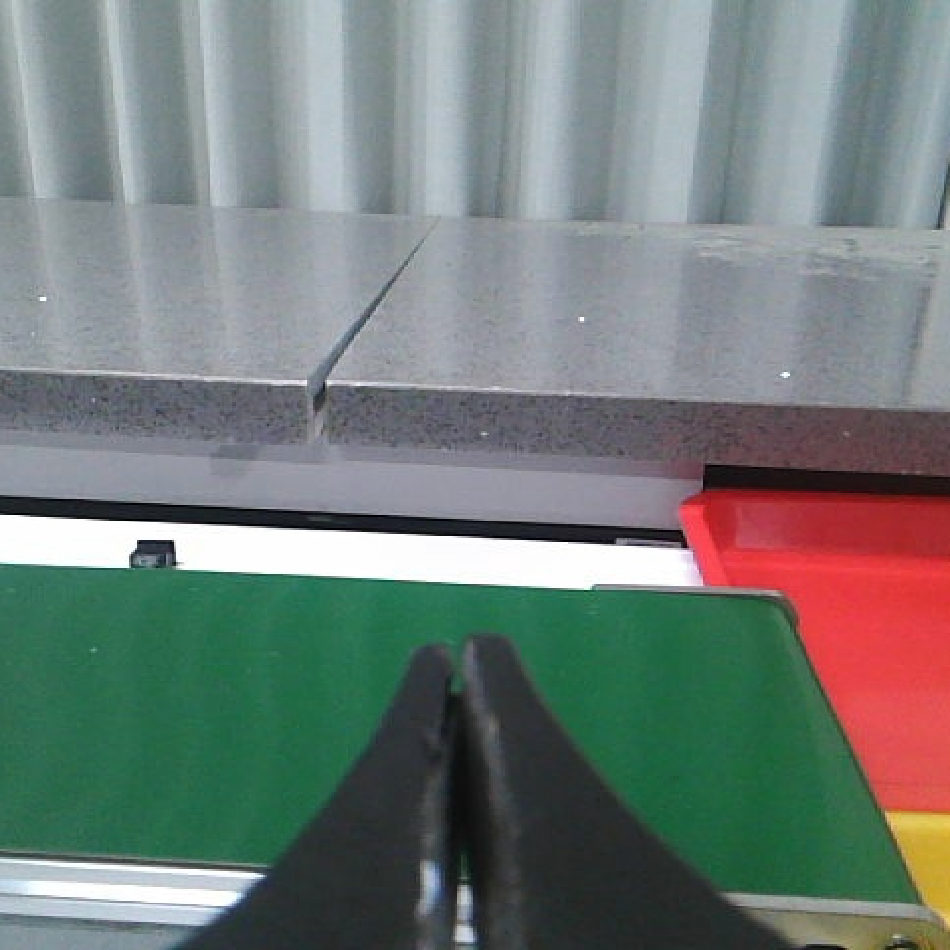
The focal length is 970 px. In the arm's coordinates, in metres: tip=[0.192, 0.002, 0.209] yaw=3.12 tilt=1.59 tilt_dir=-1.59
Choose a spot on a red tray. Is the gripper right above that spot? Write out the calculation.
Red tray: at (933, 632)
Going straight down, the gripper lands: below the picture
Offset right in the picture ≈ 0.238 m
Offset up in the picture ≈ 0.332 m
Picture right, in the arm's axes = (cos(yaw), sin(yaw)) = (cos(3.12), sin(3.12)) = (-1.000, 0.022)
Picture up, in the arm's axes = (-sin(yaw), cos(yaw)) = (-0.022, -1.000)
Move = offset right × picture right + offset up × picture up = 0.238 × (-1.000, 0.022) + 0.332 × (-0.022, -1.000) = (-0.245, -0.327) m
Target = tip + move = (0.192, 0.002) + (-0.245, -0.327) = (-0.053, -0.325) m
Length of the move = √((-0.245)² + (-0.327)²) = 0.409 m
Lined up (within 0.02 m)? 0.409 ≥ 0.02, so no
